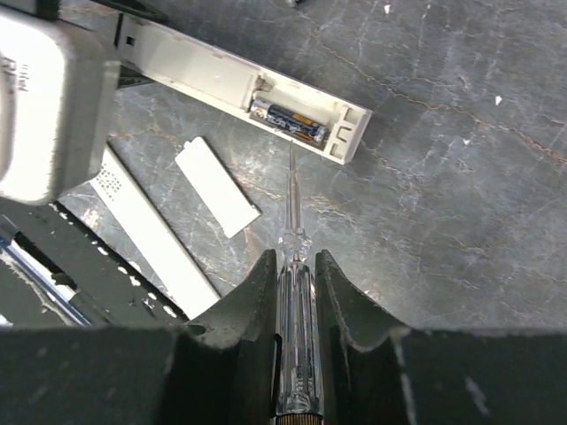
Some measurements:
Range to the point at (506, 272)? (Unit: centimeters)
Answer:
Around 19cm
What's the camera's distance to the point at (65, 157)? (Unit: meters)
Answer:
Around 0.09m
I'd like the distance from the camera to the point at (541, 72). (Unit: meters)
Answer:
Around 0.17m
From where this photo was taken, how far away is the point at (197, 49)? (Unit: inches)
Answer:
Around 8in
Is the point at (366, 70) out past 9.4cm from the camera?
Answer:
Yes
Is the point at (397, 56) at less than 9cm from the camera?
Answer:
No
